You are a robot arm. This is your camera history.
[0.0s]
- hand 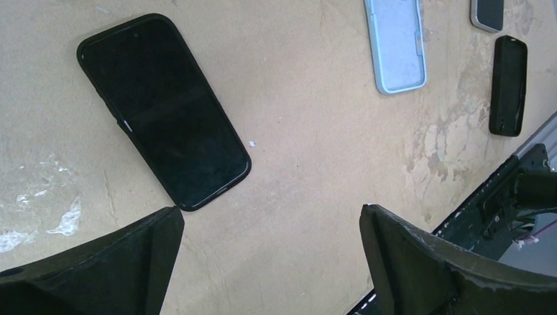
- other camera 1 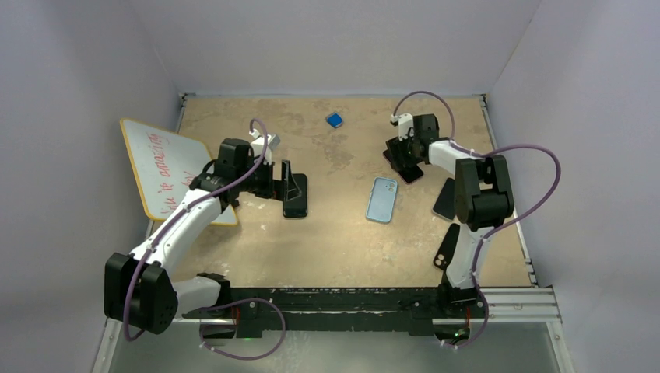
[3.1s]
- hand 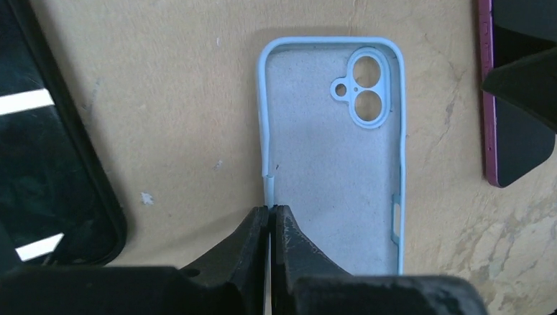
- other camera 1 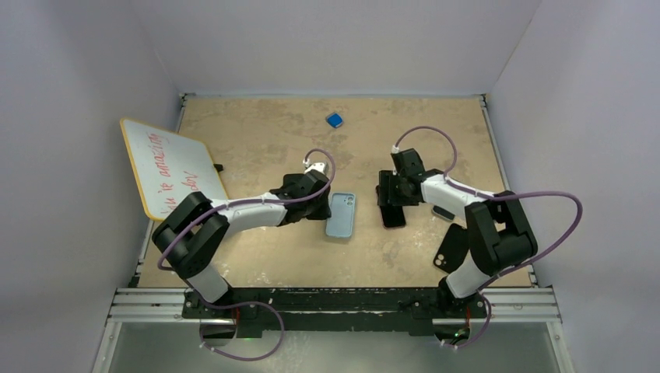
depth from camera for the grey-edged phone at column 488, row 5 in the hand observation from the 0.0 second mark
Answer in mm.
431
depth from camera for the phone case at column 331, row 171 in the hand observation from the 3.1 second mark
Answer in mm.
174
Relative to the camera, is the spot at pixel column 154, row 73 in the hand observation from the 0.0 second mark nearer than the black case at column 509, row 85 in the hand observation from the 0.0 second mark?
yes
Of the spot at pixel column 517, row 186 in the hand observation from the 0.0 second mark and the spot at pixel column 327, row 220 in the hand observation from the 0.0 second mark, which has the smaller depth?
spot at pixel column 327, row 220 in the hand observation from the 0.0 second mark
